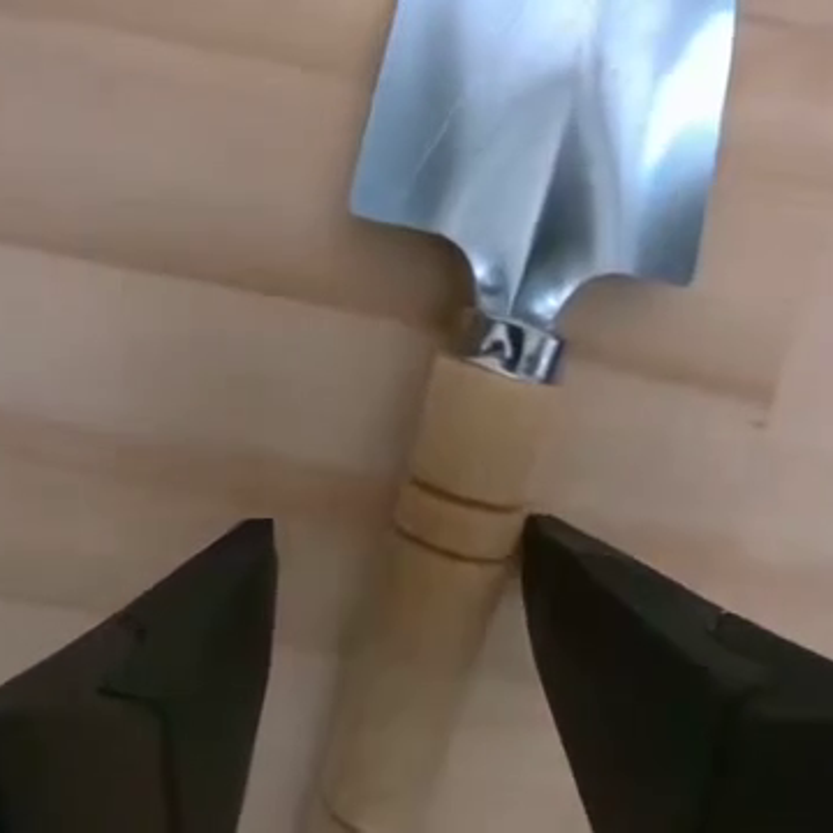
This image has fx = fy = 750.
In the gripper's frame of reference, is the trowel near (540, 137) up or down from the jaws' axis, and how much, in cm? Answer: Move 5.6 cm up.
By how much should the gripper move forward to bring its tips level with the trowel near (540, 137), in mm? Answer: 9 mm.
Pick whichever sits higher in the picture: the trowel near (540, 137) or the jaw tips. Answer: In the picture, the trowel near (540, 137) appears higher than the jaw tips.
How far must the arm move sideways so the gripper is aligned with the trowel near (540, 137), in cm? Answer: Something like 1.7 cm to the right.
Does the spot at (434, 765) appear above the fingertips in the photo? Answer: No.
